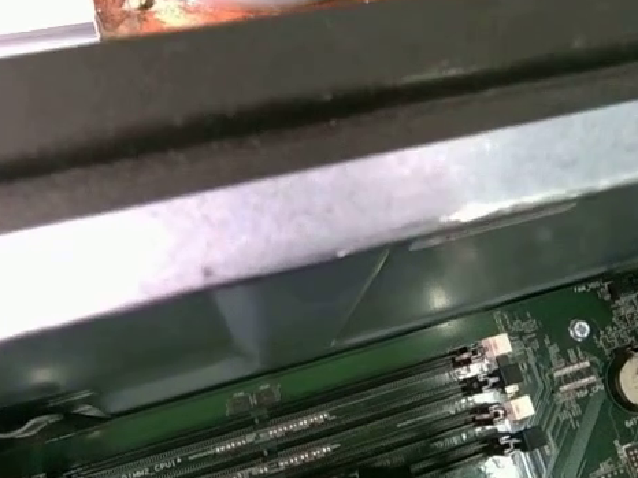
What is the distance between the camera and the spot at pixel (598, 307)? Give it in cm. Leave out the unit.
19.5

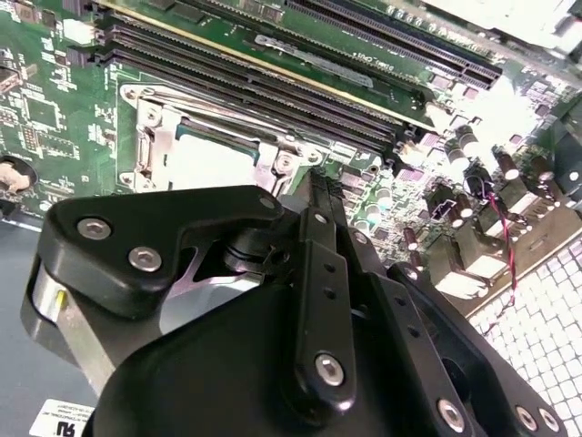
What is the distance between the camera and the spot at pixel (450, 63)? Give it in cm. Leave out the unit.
14.0

